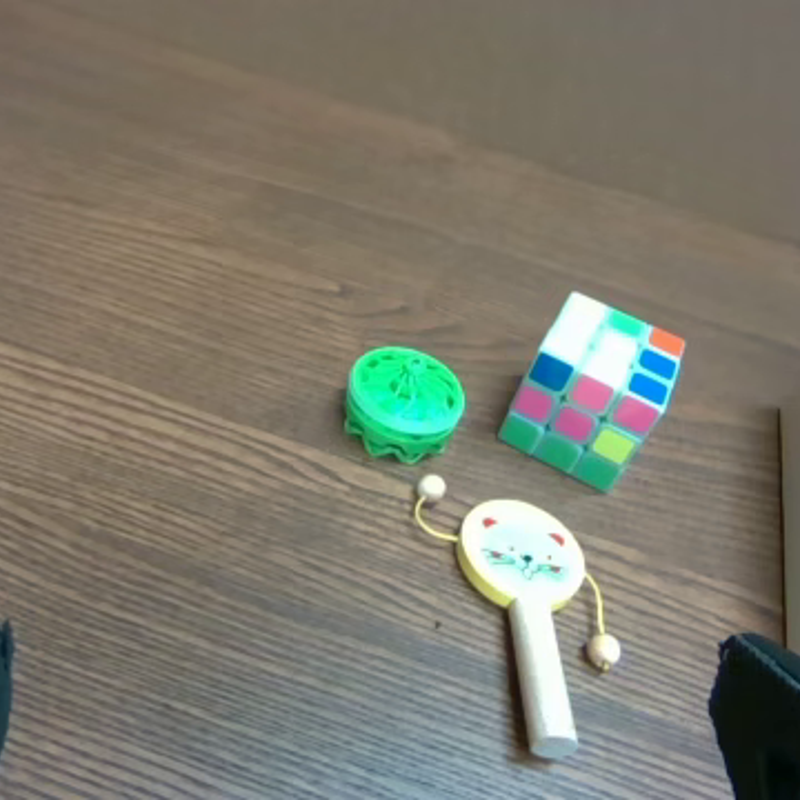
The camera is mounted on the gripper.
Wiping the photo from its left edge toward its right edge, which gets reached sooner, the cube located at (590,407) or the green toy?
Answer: the green toy
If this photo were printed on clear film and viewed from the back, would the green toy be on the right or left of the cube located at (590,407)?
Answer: right
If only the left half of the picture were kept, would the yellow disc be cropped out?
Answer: yes
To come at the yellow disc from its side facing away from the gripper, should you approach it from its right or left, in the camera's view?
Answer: right
